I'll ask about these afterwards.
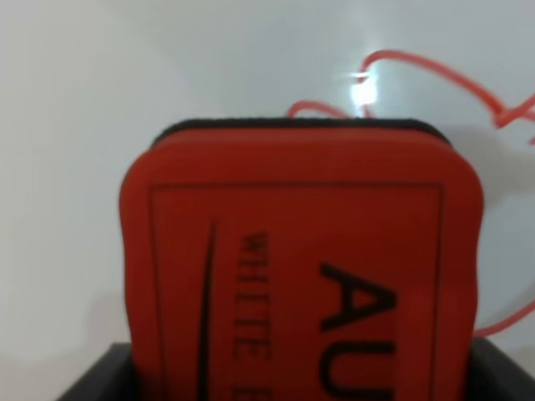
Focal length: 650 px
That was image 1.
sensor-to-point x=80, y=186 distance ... 214 mm
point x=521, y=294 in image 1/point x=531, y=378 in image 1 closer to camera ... point x=531, y=378 in image 1
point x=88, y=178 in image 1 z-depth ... 213 mm
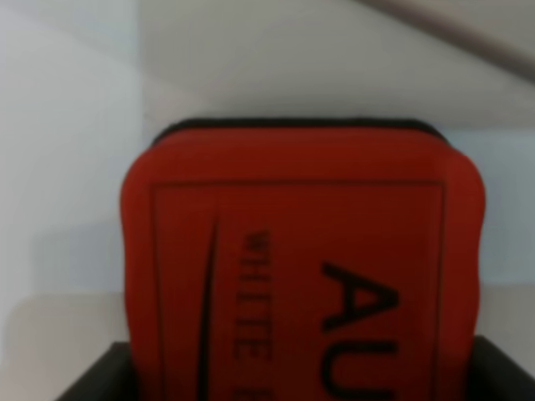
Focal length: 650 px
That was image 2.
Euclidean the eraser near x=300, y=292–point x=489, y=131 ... 44 mm
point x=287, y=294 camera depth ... 106 mm
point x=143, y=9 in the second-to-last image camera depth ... 204 mm
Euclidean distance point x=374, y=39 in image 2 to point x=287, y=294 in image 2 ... 45 mm
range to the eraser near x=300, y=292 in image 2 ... 106 mm
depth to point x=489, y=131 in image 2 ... 114 mm
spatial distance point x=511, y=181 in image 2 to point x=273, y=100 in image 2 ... 46 mm
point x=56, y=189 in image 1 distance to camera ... 214 mm
